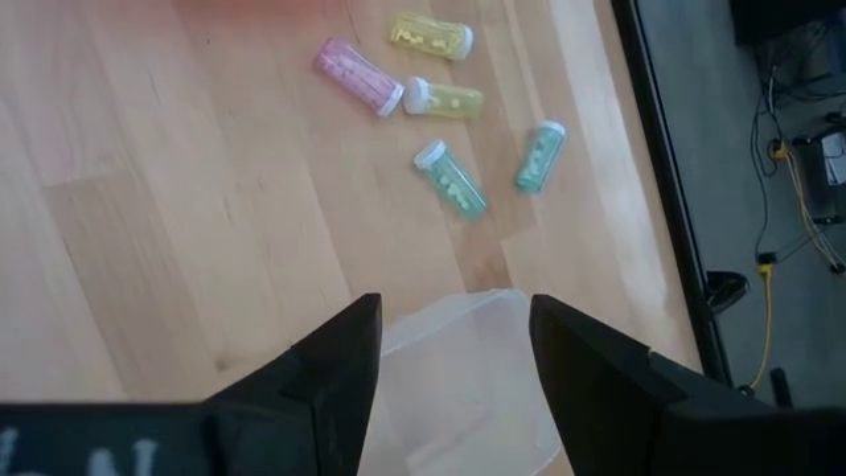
If the image is revealed gradually from the bottom up, which of the yellow vial at (442,39) or the bottle at (447,176) appears first?
A. the yellow vial
B. the bottle
Answer: B
Starting a slow upward pan at the bottom of the picture, which would a viewer see before the other: the pink vial at (339,60) or the bottle at (447,176)?
A. the bottle
B. the pink vial
Answer: A
